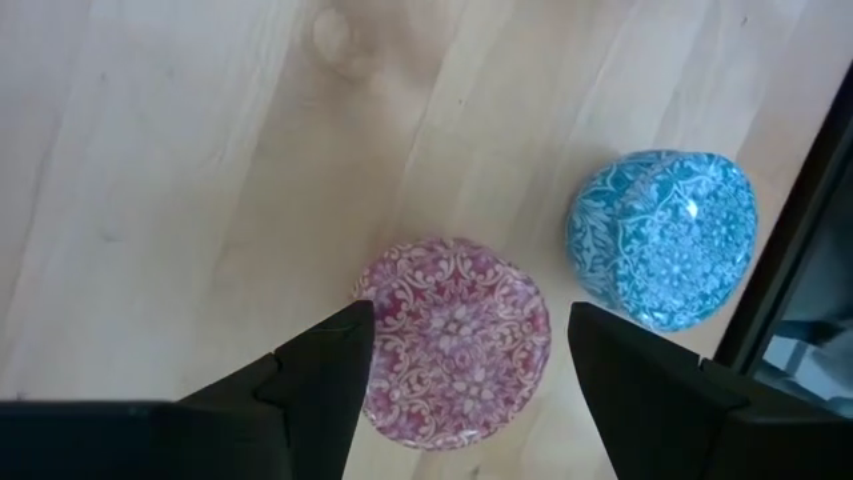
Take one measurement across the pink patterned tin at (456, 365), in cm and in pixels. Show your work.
True span ≈ 5.8 cm
Opposite edges: (452, 239), (459, 447)
Apparent span = √((459 − 452)² + (447 − 239)²) = 208 px
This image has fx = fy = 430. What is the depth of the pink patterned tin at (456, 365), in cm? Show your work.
Distance = focal length × true span ÷ apparent span = 430 × 5.8 ÷ 208 = 12.0 cm
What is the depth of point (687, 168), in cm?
13.5
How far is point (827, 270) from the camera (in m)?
0.221
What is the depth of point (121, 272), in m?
0.123
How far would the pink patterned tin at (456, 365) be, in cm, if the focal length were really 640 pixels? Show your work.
Distance = focal length × true span ÷ apparent span = 640 × 5.8 ÷ 208 = 17.8 cm
